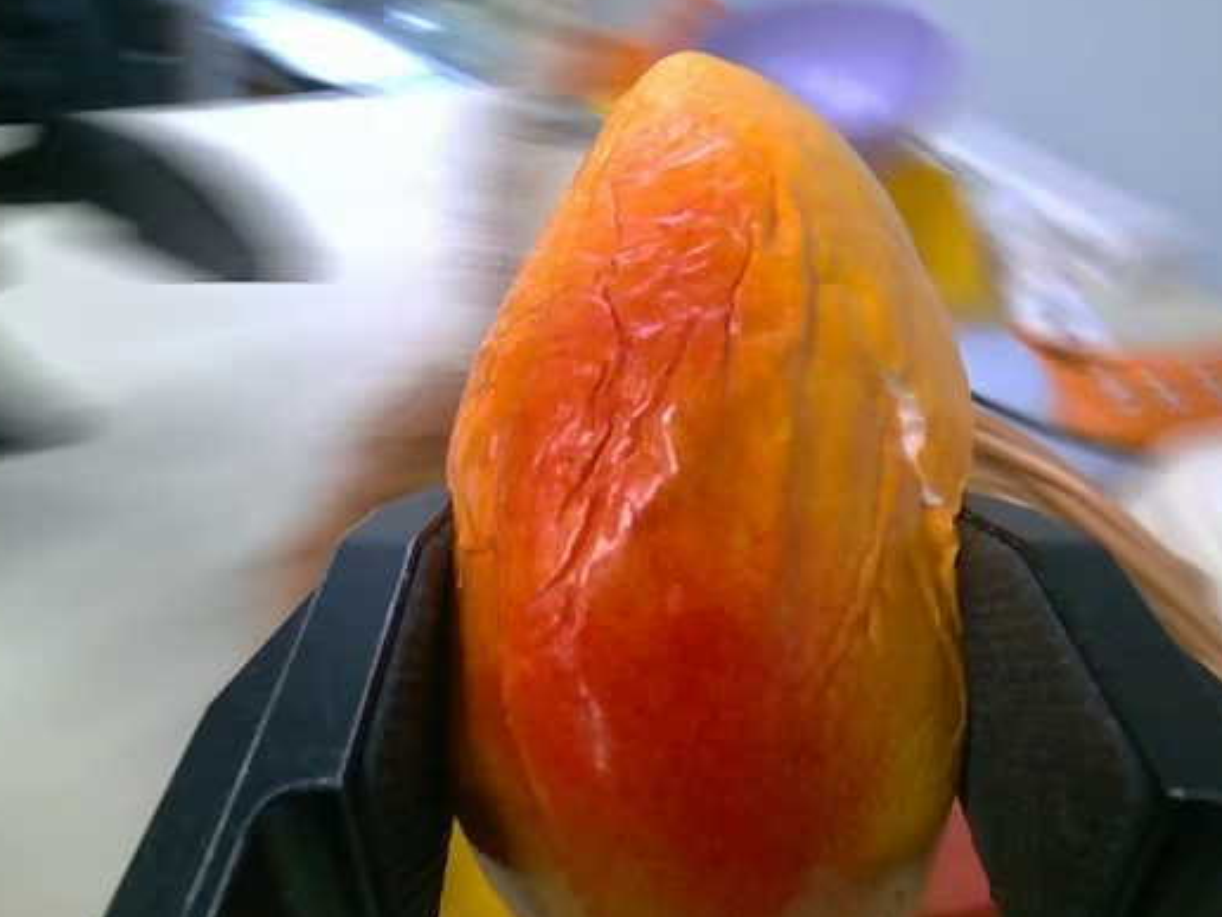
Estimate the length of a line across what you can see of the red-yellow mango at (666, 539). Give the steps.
Physical span ≈ 4.2 cm
Opposite edges: (455, 532), (957, 551)
Apparent span = √((957 − 455)² + (551 − 532)²) = 502 px
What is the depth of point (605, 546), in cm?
6.8
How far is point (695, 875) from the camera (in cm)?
6.7
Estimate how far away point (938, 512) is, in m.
0.08
